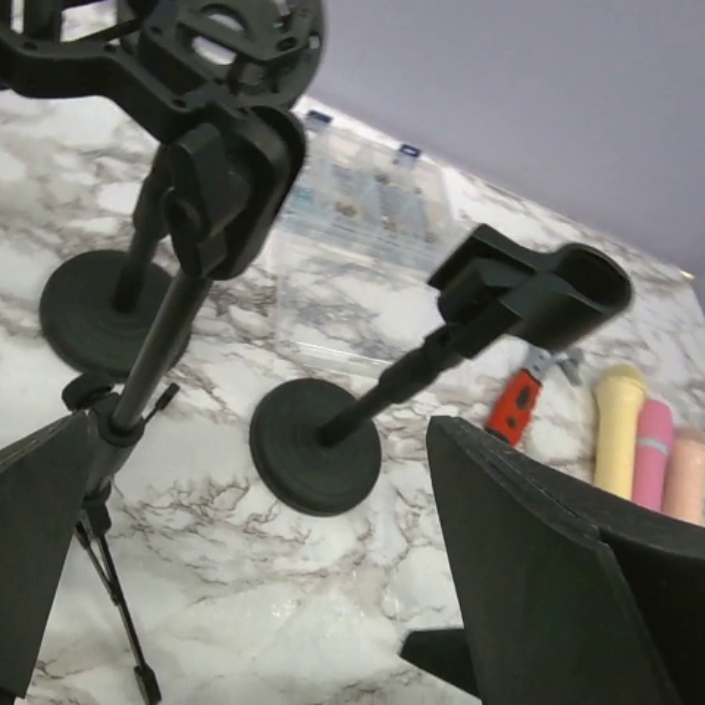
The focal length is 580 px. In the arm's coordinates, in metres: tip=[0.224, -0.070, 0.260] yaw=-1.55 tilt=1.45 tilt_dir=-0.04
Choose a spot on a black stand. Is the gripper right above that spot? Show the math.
Black stand: at (312, 434)
Where the gripper would land: (104, 593)
Gap right in the image ~ 0.132 m
Gap up in the image ~ 0.119 m
Image right, in the arm's axes = (cos(yaw), sin(yaw)) = (cos(-1.55), sin(-1.55)) = (0.021, -1.000)
Image up, in the arm's axes = (-sin(yaw), cos(yaw)) = (1.000, 0.021)
Move = gap right * image right + gap up * image up = 0.132 * (0.021, -1.000) + 0.119 * (1.000, 0.021) = (0.122, -0.130) m
Goal = tip + move = (0.224, -0.070) + (0.122, -0.130) = (0.346, -0.200) m
Length of the move = sqrt(0.122**2 + (-0.130)**2) = 0.178 m
Lined up (within 0.02 m)? 0.178 >= 0.02, so no
